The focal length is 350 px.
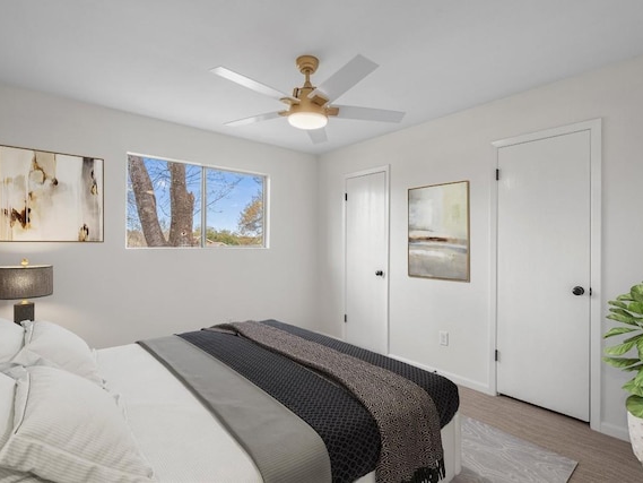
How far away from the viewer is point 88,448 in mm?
1048

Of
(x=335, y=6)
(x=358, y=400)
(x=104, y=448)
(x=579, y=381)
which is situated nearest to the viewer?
(x=104, y=448)

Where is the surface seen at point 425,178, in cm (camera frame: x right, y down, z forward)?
(109, -66, 364)

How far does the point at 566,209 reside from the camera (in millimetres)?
2655

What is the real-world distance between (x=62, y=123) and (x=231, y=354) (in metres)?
2.59

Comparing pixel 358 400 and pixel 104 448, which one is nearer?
pixel 104 448

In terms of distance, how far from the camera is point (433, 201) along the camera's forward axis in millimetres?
3558

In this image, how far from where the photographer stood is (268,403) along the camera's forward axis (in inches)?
61.1

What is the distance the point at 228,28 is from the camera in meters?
2.10

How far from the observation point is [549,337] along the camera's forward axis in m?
2.75

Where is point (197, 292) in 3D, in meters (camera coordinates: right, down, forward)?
(-1.36, 0.56, 3.92)

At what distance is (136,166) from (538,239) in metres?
3.83

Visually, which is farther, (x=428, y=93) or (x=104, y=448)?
(x=428, y=93)

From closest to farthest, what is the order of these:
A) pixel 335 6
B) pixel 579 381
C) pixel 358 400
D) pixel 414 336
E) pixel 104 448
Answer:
pixel 104 448 < pixel 358 400 < pixel 335 6 < pixel 579 381 < pixel 414 336

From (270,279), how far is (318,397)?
3.00 m

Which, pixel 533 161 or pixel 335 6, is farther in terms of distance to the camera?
pixel 533 161

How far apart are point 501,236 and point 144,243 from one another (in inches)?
137

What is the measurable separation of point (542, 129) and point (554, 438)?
2.29m

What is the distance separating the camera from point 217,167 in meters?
4.13

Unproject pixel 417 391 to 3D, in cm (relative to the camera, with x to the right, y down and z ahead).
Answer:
(47, 73, 170)

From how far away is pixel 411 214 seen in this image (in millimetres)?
3762

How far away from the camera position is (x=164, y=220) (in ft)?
12.7

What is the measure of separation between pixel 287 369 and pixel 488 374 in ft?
6.97
